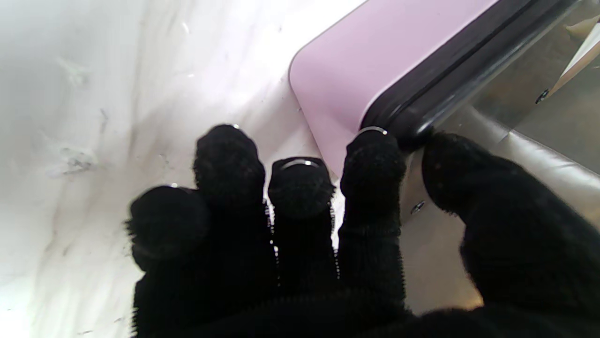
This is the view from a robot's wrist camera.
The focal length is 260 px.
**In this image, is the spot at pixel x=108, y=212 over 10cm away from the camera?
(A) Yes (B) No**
(A)

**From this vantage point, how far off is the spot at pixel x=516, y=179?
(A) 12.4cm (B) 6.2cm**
(B)

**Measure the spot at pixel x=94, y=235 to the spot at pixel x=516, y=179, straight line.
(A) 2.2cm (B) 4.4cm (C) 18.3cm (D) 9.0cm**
(C)

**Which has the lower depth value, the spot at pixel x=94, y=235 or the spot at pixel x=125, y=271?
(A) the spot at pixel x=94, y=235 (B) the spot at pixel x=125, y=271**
(A)

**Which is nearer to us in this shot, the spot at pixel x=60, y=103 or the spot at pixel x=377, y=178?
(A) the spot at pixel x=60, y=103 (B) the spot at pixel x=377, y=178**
(B)

